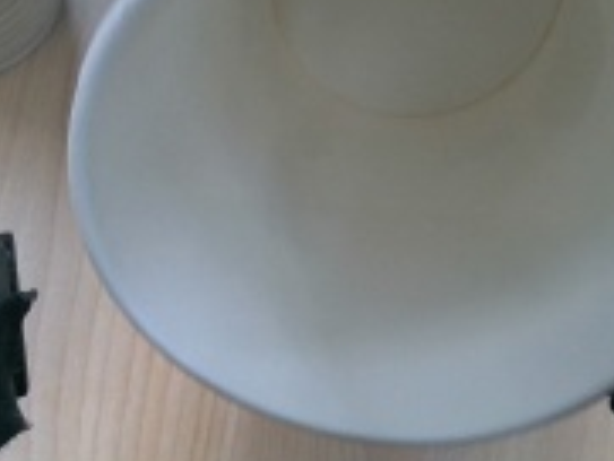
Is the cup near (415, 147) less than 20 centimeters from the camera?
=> Yes
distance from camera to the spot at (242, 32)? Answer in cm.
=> 12.5 centimeters
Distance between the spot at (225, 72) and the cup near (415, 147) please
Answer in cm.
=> 4.0 centimeters
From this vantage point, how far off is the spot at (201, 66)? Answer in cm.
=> 11.2 centimeters
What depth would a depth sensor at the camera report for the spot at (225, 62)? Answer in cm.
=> 12.0 centimeters
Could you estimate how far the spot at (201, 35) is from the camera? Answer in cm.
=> 10.9 centimeters
